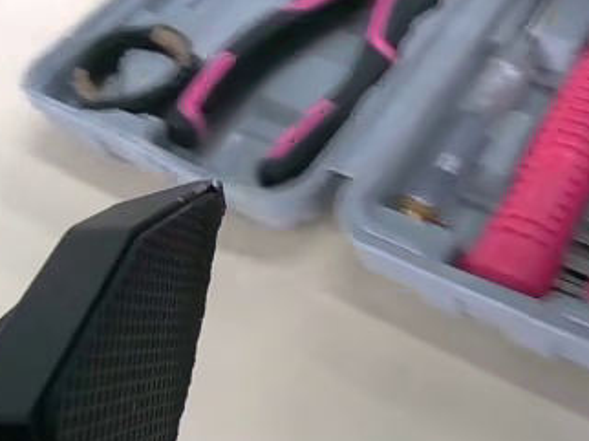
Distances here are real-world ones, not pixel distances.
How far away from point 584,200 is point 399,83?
0.215 feet

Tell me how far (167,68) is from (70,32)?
4.3cm

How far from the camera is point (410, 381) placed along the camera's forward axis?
169 millimetres

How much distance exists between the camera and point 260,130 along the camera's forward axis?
0.716ft

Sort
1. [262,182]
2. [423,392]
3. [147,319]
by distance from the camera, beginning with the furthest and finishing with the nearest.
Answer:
[262,182] → [423,392] → [147,319]

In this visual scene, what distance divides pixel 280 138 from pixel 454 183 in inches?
2.18

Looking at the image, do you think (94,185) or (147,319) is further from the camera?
(94,185)

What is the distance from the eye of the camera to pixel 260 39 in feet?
0.753

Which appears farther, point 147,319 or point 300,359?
point 300,359

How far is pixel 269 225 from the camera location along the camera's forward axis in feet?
0.673

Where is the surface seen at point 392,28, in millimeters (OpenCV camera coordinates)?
(31, -62, 223)

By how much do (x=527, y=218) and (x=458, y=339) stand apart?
3.4 cm

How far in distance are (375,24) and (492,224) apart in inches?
3.34

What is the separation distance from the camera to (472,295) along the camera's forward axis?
0.164 m

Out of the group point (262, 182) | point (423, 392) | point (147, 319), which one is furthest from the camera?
point (262, 182)

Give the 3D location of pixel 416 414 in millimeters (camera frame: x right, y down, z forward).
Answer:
(28, 44, 165)

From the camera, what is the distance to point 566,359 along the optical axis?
0.521ft

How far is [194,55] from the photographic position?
0.245 m

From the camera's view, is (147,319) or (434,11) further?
(434,11)

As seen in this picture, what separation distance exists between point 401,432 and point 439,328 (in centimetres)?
2.6

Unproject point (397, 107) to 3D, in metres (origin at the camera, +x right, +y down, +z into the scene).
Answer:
(0.030, -0.033, 0.201)

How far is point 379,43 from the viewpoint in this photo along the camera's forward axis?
0.720 ft

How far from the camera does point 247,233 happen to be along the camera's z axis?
207 millimetres
